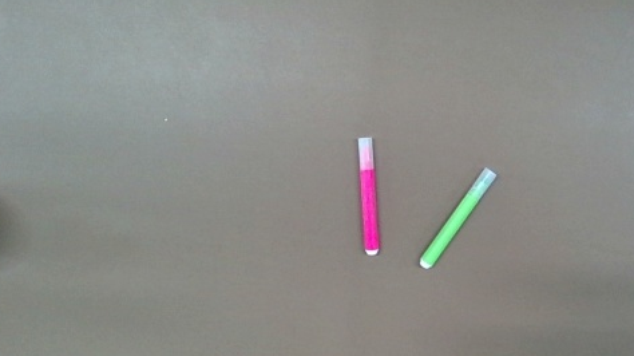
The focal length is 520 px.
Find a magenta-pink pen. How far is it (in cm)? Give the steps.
Position in the image: (364, 145)
Opposite edges: (364, 138), (371, 254)
Size in the image = √((371 − 364)² + (254 − 138)²) = 116 px
Actual size ≈ 13.1 cm
Depth = focal length × actual size ÷ size in the image = 520 × 13.1 ÷ 116 = 58.7 cm
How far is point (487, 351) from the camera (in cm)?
62.0
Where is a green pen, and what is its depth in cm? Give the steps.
Position in the image: (462, 212)
Opposite edges: (423, 266), (491, 170)
Size in the image = √((491 − 423)² + (266 − 170)²) = 118 px
Actual size ≈ 13.3 cm
Depth = focal length × actual size ÷ size in the image = 520 × 13.3 ÷ 118 = 58.6 cm
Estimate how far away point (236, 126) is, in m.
0.58
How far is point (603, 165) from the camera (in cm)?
58.1
